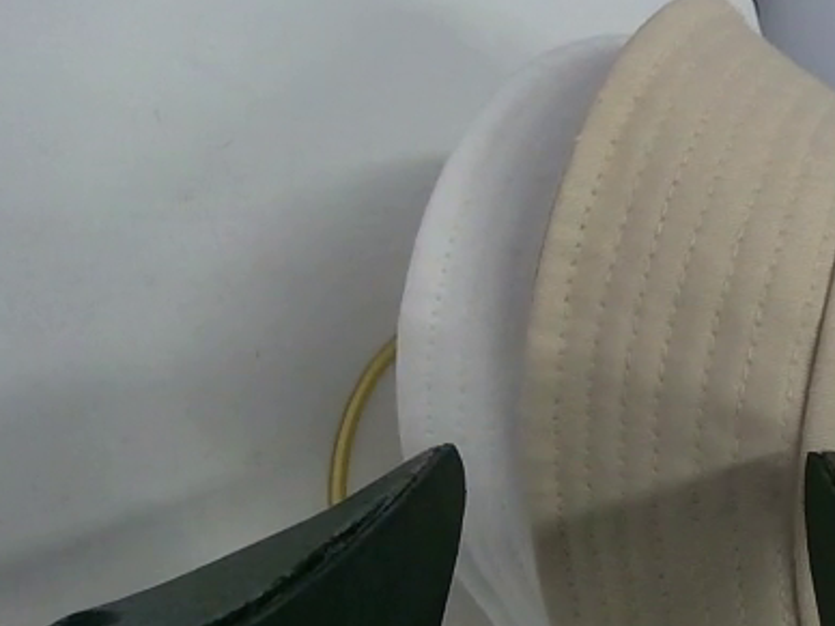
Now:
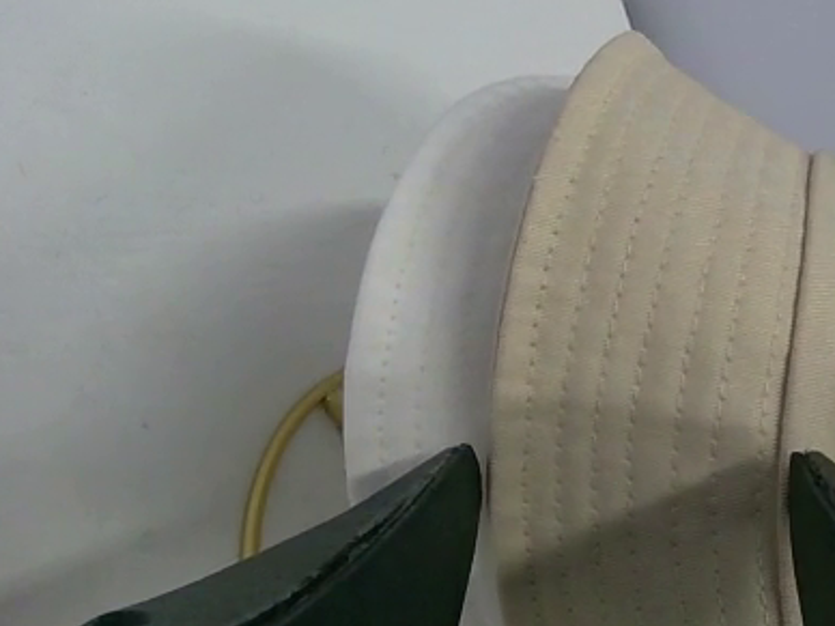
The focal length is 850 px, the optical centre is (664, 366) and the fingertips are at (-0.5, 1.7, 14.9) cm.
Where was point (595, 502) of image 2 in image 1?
[622, 454]
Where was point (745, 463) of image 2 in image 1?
[769, 428]
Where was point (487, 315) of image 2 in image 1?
[528, 270]
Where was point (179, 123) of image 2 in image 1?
[297, 74]
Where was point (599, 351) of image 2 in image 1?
[630, 309]
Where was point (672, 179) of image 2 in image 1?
[715, 143]
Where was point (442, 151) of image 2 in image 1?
[503, 111]
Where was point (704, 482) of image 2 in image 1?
[728, 444]
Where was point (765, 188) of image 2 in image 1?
[813, 156]
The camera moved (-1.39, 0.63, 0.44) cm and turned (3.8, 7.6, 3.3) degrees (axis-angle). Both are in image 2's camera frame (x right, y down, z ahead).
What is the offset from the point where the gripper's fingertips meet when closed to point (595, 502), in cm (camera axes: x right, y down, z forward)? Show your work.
Same point in image 1: (622, 454)
Lens distortion: small
Corrected for the turn = (622, 454) rotated by (-3.8, -7.6, -3.3) degrees = (514, 519)
Shift in x = 514 - 595 = -81 px
Pixels from centre = 514 - 664 = -150 px
Depth = (focal length × move right - pixels from centre × move ahead) / shift = (850 × (-1.39) - (-150) × 0.44) / (-81) = (-1181.5 - (-66)) / (-81) = -1115.5 / (-81) = 13.8 cm
Right of the camera = (x - centre x) × depth / focal length = (595 - 664) × 13.8 / 850 = -1.1 cm
Down from the camera = (y - centre y) × depth / focal length = (502 - 366) × 13.8 / 850 = 2.2 cm
From the fingertips = (right, down, depth) - fingertips = (-1.1, 2.2, 13.8) - (-0.5, 1.7, 14.9) = (-0.6, 0.5, -1.1) cm
Is that point where the fingertips would close? yes
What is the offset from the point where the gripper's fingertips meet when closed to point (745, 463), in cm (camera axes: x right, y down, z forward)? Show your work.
Same point in image 1: (769, 428)
Lens distortion: small
Corrected for the turn = (769, 428) rotated by (-3.8, -7.6, -3.3) degrees = (661, 481)
Shift in x = 661 - 745 = -84 px
Pixels from centre = 661 - 664 = -3 px
Depth = (focal length × move right - pixels from centre × move ahead) / shift = (850 × (-1.39) - (-3) × 0.44) / (-84) = (-1181.5 - (-1.32)) / (-84) = -1180.18 / (-84) = 14.0 cm
Right of the camera = (x - centre x) × depth / focal length = (745 - 664) × 14.0 / 850 = 1.3 cm
Down from the camera = (y - centre y) × depth / focal length = (463 - 366) × 14.0 / 850 = 1.6 cm
From the fingertips = (right, down, depth) - fingertips = (1.3, 1.6, 14.0) - (-0.5, 1.7, 14.9) = (1.8, -0.1, -0.9) cm
Is that point where the fingertips would close? yes
